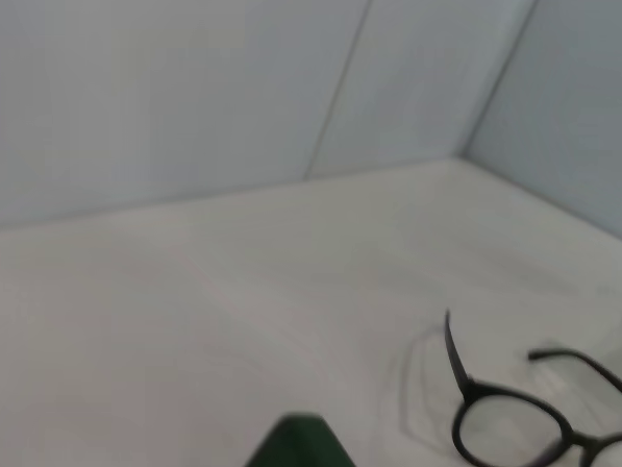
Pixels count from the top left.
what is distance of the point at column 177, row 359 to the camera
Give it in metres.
0.360 m.
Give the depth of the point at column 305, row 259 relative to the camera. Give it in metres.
0.513 m.
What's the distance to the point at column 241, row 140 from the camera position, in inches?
21.4 in.
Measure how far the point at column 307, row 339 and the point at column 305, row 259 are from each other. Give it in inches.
4.2 in.
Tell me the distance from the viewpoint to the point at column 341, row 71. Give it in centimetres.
59.7 cm.
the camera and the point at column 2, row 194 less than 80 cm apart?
Yes.
